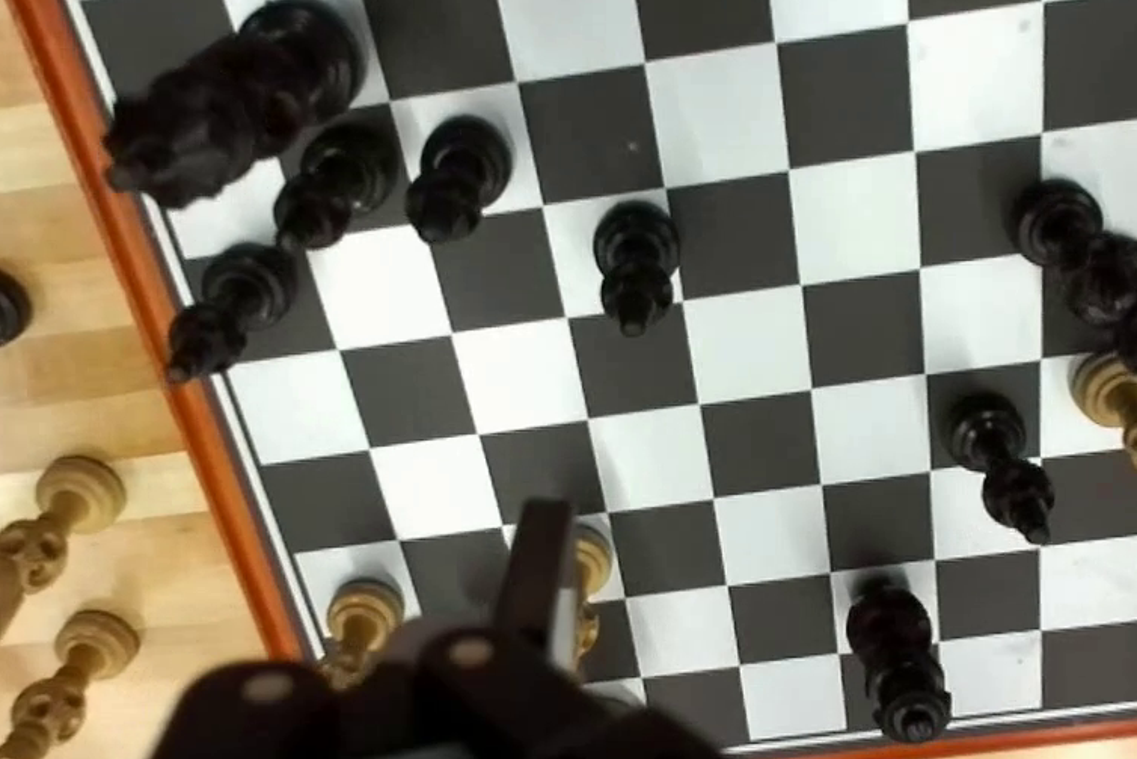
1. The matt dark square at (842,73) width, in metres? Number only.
0.039
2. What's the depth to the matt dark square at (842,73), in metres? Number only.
0.336
